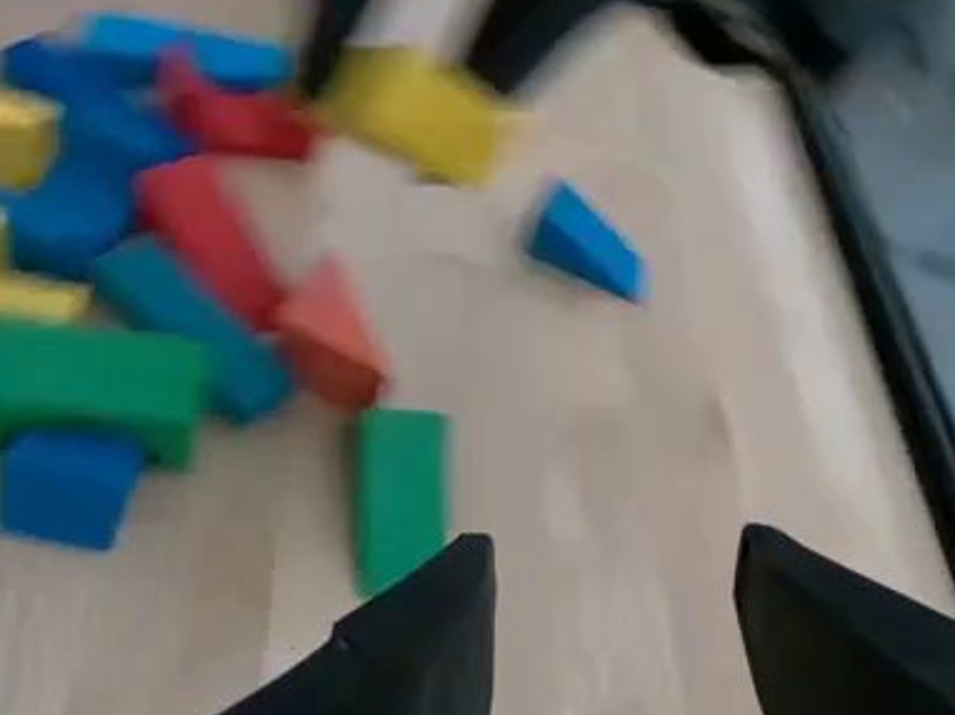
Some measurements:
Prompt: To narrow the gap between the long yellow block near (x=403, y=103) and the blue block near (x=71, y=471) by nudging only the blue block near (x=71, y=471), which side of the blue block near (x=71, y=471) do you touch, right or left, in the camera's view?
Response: left

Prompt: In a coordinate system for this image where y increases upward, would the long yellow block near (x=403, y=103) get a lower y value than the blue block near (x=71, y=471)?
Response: no

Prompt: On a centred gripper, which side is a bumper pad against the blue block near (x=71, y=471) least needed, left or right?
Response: right

